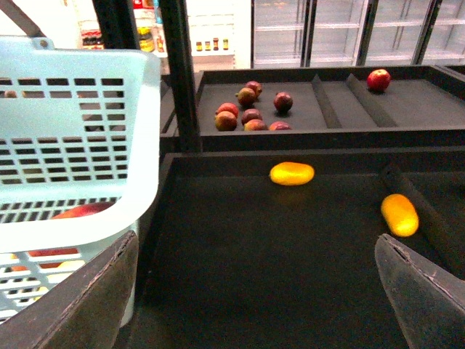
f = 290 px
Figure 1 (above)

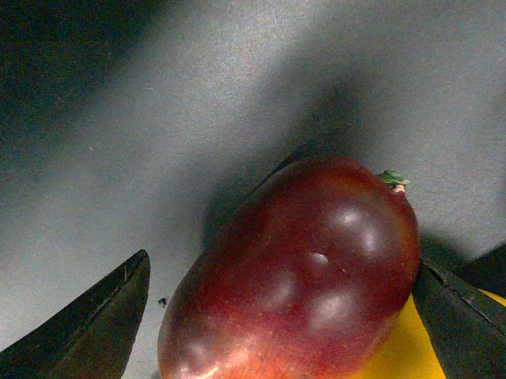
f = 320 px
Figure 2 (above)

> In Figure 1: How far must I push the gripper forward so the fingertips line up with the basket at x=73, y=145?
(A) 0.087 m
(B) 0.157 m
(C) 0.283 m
C
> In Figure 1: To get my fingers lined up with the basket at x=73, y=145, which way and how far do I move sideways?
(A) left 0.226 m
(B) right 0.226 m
A
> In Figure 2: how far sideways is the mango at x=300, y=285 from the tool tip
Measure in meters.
Right 0.005 m
